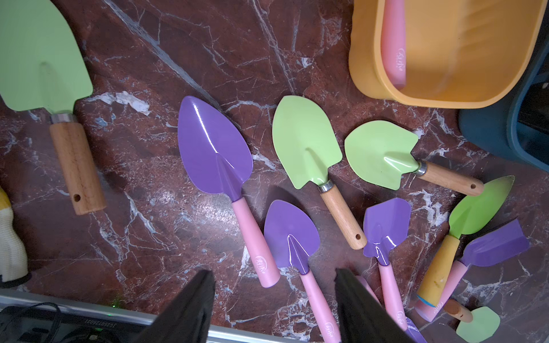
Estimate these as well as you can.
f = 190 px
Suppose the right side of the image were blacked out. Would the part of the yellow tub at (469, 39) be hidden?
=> Yes
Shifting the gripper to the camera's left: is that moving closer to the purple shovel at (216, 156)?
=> Yes
